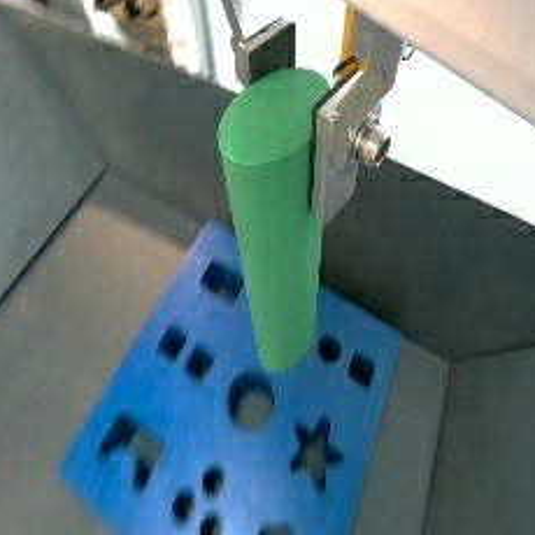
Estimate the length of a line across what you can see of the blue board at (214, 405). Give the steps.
True size ≈ 22.5 cm
Endpoints: (129, 354), (356, 491)
Size in the image = √((356 − 129)² + (491 − 354)²) = 265 px
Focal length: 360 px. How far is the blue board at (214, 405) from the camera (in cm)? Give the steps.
Distance from the camera = focal length × true size ÷ size in the image = 360 × 22.5 ÷ 265 = 30.6 cm
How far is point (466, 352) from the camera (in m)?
0.38
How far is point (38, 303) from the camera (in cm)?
42.5
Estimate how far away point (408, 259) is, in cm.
36.4
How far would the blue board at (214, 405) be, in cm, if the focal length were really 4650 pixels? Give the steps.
Distance from the camera = focal length × true size ÷ size in the image = 4650 × 22.5 ÷ 265 = 394.8 cm
